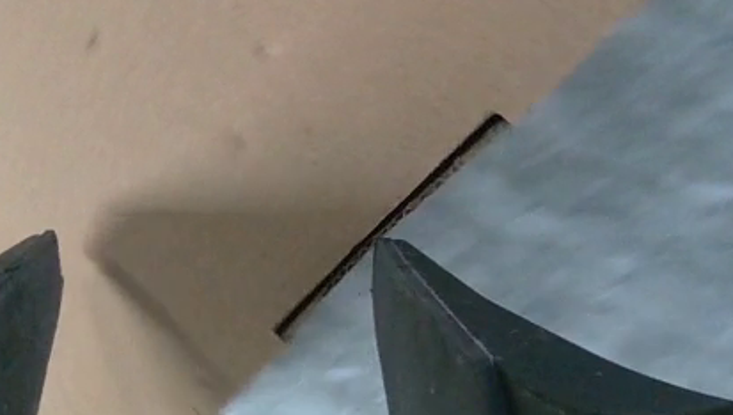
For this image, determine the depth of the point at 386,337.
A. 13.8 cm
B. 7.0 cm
A
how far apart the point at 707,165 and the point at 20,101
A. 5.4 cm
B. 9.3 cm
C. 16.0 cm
C
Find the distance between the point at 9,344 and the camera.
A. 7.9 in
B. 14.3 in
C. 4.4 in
C
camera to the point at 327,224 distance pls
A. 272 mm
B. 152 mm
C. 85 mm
B
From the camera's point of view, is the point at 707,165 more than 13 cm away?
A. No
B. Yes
B
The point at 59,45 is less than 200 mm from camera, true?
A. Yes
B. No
A
